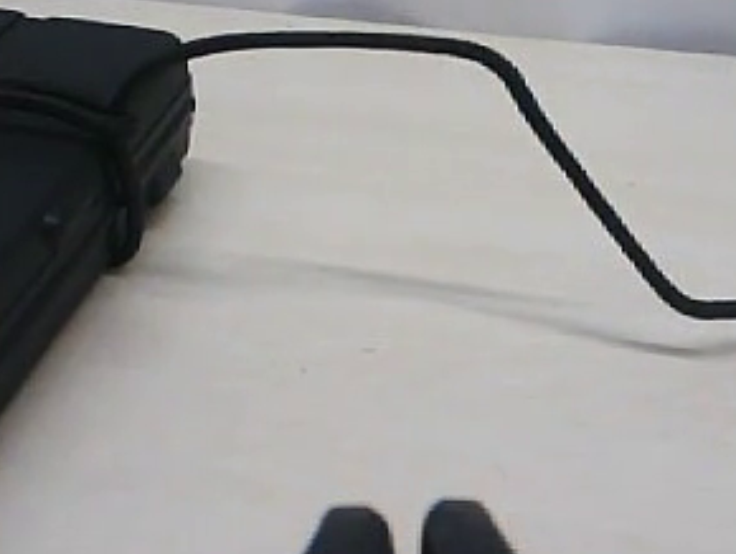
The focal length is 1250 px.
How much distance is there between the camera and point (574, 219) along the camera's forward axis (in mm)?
543

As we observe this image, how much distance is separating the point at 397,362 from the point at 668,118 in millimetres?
259

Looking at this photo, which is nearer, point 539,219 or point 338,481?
point 338,481

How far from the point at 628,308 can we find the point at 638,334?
0.057 ft

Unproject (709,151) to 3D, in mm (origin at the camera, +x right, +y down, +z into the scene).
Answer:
(164, -60, 605)

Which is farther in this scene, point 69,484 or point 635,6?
point 635,6

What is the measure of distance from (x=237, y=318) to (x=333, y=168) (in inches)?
4.98

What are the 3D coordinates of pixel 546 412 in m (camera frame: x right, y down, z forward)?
(0.062, 0.047, 0.429)

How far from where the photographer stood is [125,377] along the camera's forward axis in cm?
43.3

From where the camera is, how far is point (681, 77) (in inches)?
26.72

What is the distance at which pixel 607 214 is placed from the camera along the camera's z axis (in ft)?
1.596

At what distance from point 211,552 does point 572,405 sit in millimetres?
140

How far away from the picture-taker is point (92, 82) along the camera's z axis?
47.9cm

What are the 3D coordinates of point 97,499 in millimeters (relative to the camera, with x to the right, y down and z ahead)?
(-83, 68, 382)

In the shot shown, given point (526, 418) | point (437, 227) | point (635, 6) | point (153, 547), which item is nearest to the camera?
point (153, 547)

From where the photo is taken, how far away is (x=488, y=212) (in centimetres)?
54.3

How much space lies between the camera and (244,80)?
64.5 centimetres

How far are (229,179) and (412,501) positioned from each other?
21.7 centimetres

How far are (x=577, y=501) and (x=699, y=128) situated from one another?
291mm

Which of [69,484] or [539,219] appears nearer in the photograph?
[69,484]

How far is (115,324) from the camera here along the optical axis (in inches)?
18.03

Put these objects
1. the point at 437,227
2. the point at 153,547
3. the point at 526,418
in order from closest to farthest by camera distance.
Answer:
the point at 153,547 < the point at 526,418 < the point at 437,227

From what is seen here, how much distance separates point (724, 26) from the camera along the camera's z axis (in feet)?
2.295
